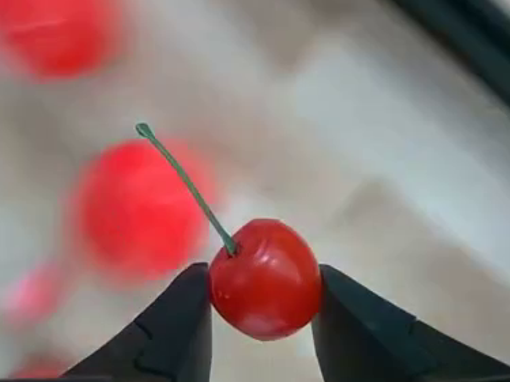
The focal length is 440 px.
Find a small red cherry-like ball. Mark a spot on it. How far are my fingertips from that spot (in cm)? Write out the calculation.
Where the fingertips would meet: pixel (271, 282), depth ≈ 10.9 cm
Small red cherry-like ball: pixel (265, 279), depth ≈ 9.2 cm
Ahead = object depth − fingertip depth = 9.2 − 10.9 = -1.7 cm
Right of the fingertips ≈ -0.3 cm
Down from the fingertips ≈ -0.4 cm
Straight-line distance = √(ahead² + right² + down²) = √((-1.7)² + (-0.3)² + (-0.4)²) = 1.8 cm
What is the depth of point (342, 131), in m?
0.185
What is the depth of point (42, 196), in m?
0.207
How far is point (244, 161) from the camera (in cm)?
19.3
